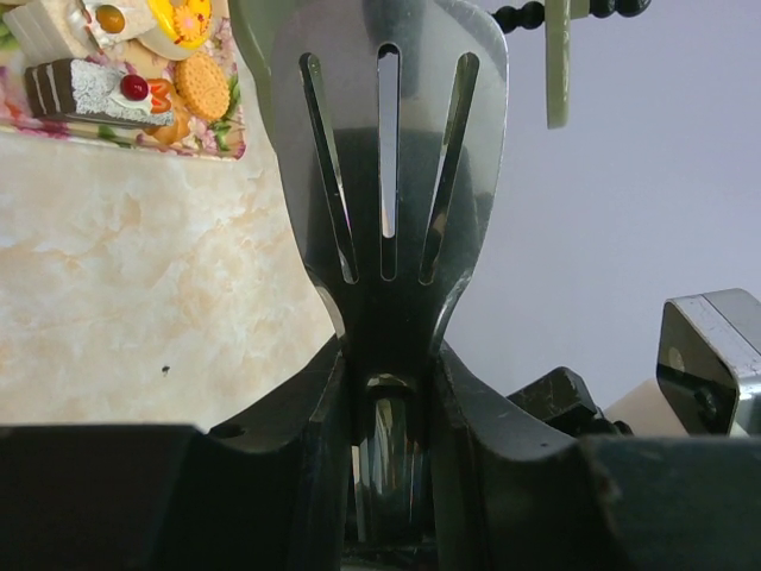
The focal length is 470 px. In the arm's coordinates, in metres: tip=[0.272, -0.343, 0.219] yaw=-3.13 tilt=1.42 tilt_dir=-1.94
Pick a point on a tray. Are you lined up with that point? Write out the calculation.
Tray: at (218, 139)
Spot straight below the gripper: (6, 371)
Offset right in the picture ≈ 0.104 m
Offset up in the picture ≈ 0.192 m
Picture right, in the arm's axes = (cos(yaw), sin(yaw)) = (cos(-3.13), sin(-3.13)) = (-1.000, -0.012)
Picture up, in the arm's axes = (-sin(yaw), cos(yaw)) = (0.012, -1.000)
Move = offset right * picture right + offset up * picture up = 0.104 * (-1.000, -0.012) + 0.192 * (0.012, -1.000) = (-0.102, -0.193) m
New position = tip + move = (0.272, -0.343) + (-0.102, -0.193) = (0.170, -0.536) m
Length of the move = sqrt((-0.102)^2 + (-0.193)^2) = 0.218 m
Lined up (within 0.02 m)? 0.218 >= 0.02, so no
